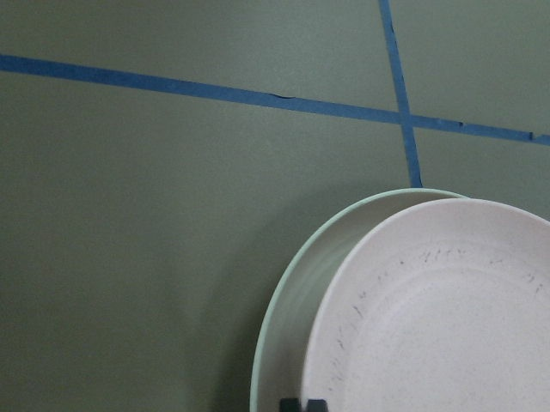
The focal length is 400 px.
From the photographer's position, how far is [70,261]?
7.55 inches

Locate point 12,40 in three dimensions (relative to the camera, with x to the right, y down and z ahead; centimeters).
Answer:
(-14.4, -9.2, 21.7)

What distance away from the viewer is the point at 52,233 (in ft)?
0.633

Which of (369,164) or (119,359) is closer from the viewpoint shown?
(119,359)

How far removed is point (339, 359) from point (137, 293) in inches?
4.06

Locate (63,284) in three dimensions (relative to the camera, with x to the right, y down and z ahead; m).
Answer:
(-0.100, 0.036, 0.188)

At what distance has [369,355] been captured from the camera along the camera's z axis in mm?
201

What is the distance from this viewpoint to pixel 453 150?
0.296 m

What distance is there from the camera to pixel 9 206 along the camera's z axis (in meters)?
0.192

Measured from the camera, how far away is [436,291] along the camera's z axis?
22.1 cm

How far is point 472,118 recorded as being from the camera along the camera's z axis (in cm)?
31.3

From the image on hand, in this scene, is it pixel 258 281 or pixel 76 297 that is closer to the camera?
pixel 76 297

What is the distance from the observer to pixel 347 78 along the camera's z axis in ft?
0.948

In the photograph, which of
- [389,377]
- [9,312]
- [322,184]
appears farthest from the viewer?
[322,184]

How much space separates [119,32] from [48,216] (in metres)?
0.119

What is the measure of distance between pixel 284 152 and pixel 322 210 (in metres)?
0.045

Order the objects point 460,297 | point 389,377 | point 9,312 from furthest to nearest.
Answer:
point 460,297, point 389,377, point 9,312

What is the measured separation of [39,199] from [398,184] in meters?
0.212

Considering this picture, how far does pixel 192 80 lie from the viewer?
9.73 inches

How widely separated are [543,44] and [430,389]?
0.346 m

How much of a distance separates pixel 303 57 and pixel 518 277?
0.196 meters

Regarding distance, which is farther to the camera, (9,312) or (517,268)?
(517,268)

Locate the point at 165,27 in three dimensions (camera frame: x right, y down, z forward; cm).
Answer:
(-6.9, -11.4, 25.1)
